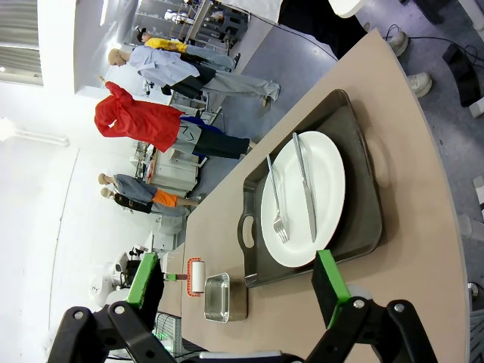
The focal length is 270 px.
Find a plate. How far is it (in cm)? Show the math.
Location: (323, 162)
Endpoints: (287, 266), (318, 132)
Size in pixels = √((318 - 287)² + (266 - 132)²) = 138 px
Physical size ≈ 25.5 cm
Depth = focal length × physical size / size in pixels = 270 × 25.5 / 138 = 49.9 cm
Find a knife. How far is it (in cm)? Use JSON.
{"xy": [310, 203], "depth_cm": 47.6}
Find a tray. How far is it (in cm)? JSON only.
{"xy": [357, 236], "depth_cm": 37.8}
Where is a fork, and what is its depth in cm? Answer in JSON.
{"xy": [280, 228], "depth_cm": 54.3}
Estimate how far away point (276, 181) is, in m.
0.59
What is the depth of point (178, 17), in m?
3.93
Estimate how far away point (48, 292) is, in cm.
363.0
